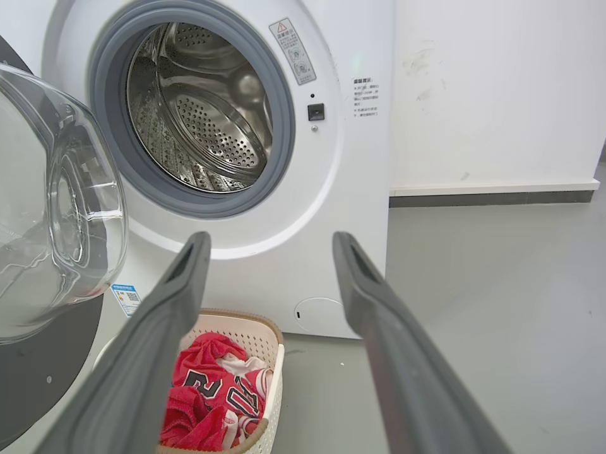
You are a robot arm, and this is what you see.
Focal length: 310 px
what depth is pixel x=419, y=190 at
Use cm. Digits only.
110.2
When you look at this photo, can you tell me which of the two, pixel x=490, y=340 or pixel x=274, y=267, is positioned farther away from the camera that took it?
pixel x=490, y=340
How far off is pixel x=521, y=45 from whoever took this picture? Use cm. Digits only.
84.8
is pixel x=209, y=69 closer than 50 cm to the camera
No.
